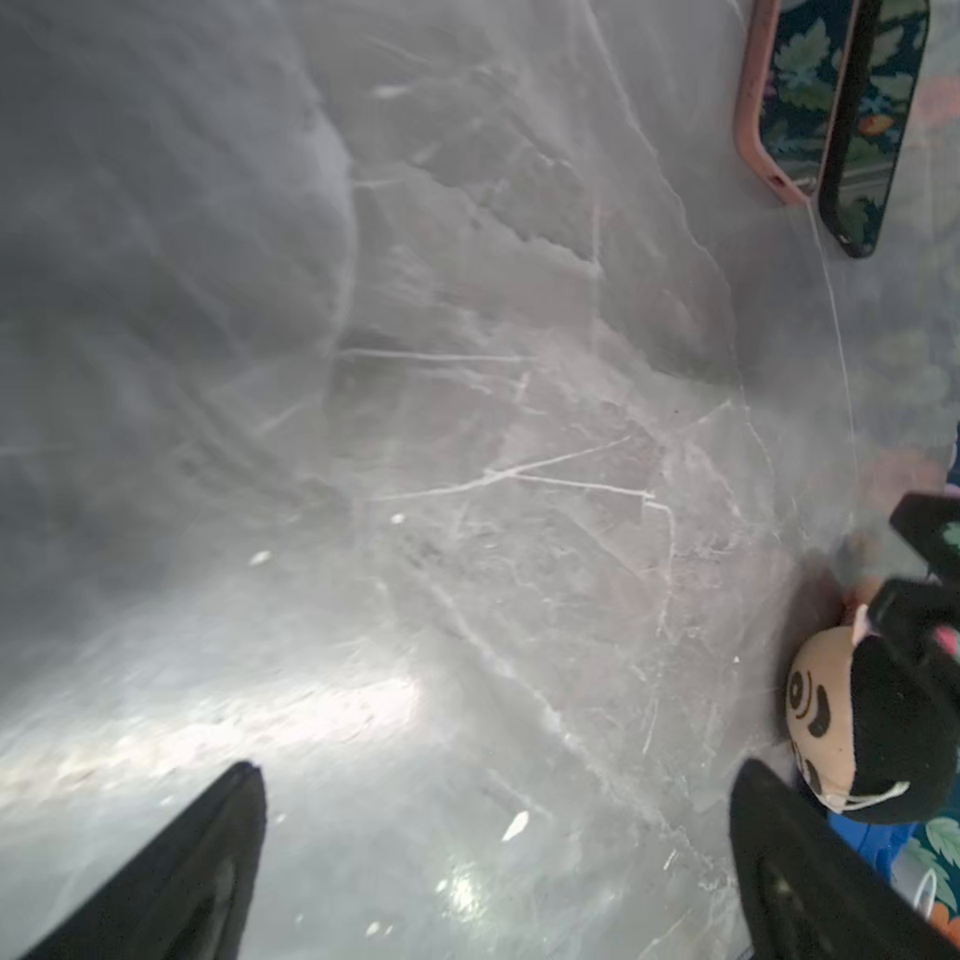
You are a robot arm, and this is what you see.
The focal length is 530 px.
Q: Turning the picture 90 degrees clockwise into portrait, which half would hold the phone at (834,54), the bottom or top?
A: Bottom
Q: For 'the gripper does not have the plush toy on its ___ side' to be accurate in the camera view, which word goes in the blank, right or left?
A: Left
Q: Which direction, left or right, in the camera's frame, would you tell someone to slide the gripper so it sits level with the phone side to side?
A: Right
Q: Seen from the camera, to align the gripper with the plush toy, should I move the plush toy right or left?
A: Left
